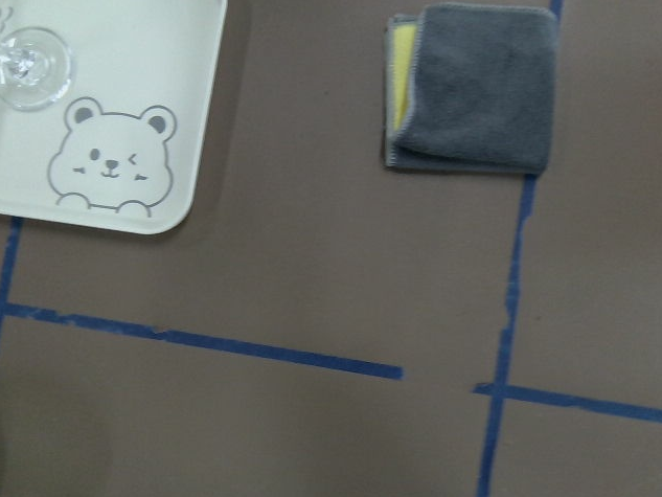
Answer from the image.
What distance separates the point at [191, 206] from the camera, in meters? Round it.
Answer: 0.38 m
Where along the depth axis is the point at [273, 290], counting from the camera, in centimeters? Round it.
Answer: 38 cm
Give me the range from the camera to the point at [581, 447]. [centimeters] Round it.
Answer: 36 cm
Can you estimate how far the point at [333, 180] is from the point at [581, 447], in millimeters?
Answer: 273 mm
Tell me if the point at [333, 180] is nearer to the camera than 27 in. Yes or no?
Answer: yes
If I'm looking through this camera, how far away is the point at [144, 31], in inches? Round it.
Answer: 16 in
